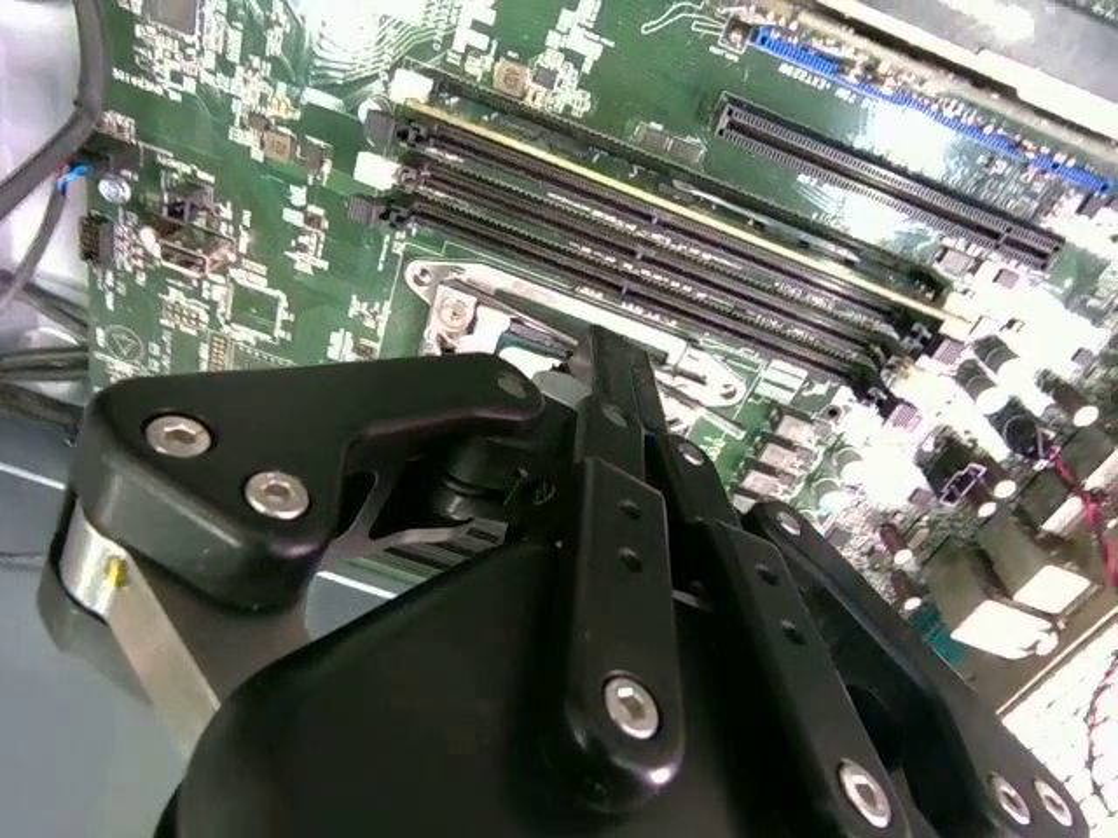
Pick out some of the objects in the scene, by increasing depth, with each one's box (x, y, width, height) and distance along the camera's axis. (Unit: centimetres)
- black cable: [0, 0, 110, 220], 16.7 cm
- green motherboard: [82, 0, 1036, 604], 18.0 cm
- red wire: [1052, 449, 66, 138], 18.0 cm
- black cable: [0, 271, 89, 69], 22.8 cm
- black cable: [0, 346, 87, 28], 23.5 cm
- black cable: [0, 367, 89, 15], 23.7 cm

